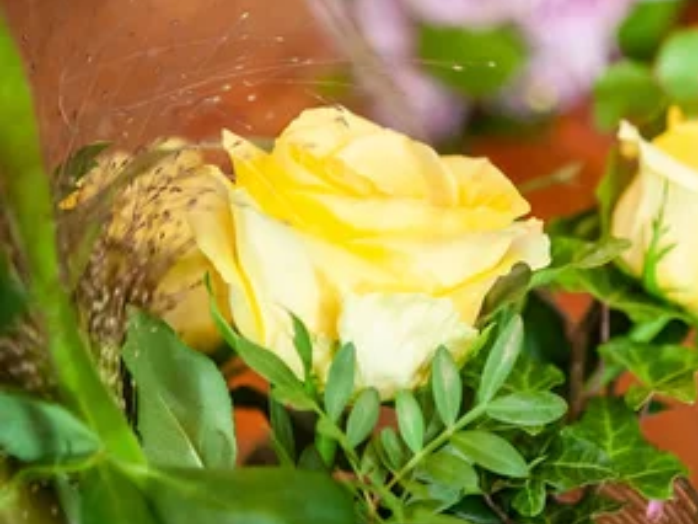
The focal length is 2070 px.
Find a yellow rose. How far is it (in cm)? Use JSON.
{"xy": [362, 244], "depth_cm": 46.9}
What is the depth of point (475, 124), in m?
0.829
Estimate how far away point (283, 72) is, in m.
0.494
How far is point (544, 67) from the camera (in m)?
0.809
